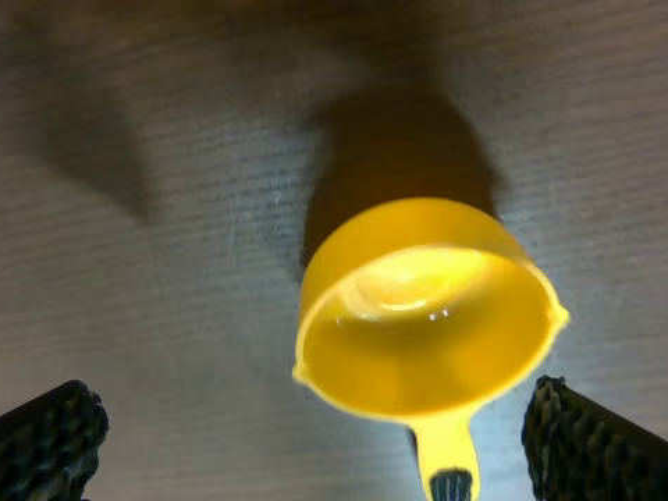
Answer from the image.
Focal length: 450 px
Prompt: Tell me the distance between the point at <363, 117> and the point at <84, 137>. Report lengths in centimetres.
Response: 7.4 cm.

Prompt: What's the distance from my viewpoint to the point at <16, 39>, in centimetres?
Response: 10.5 cm.

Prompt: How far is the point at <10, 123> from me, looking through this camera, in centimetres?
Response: 11.4 cm.

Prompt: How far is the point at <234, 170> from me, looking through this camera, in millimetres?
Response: 123 mm.

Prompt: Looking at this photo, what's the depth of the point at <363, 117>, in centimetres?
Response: 11.8 cm.

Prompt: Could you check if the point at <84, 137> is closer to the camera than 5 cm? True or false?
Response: False.

